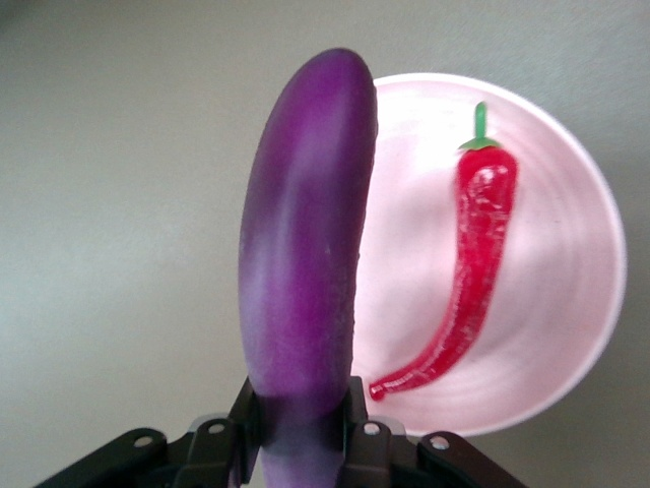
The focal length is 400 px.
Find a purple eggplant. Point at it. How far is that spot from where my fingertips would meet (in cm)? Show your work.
Where the fingertips would meet: at (303, 397), depth ~ 16.4 cm
Purple eggplant: at (312, 167), depth ~ 9.8 cm
Forward = object depth - fingertip depth = 9.8 - 16.4 = -6.6 cm
Right of the fingertips ~ 0.6 cm
Down from the fingertips ~ -8.2 cm
Straight-line distance = sqrt(forward**2 + right**2 + down**2) = sqrt((-6.6)**2 + 0.6**2 + (-8.2)**2) = 10.5 cm
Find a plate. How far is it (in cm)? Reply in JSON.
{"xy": [554, 309], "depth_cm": 20.5}
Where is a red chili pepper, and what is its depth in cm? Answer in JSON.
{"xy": [485, 173], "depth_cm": 18.6}
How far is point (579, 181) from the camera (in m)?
0.179
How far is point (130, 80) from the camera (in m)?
0.272
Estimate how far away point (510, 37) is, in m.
0.192
